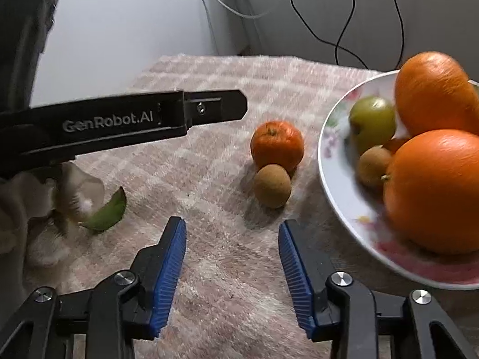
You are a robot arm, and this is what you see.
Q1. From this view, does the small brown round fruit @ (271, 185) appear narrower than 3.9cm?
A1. Yep

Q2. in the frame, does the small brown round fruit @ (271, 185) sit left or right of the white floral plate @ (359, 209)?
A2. Left

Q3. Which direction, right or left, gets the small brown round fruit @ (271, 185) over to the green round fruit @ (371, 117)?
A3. Right

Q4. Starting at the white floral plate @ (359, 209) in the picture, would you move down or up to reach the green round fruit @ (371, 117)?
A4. Up

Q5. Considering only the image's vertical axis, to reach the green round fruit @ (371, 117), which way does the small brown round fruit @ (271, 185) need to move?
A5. Up

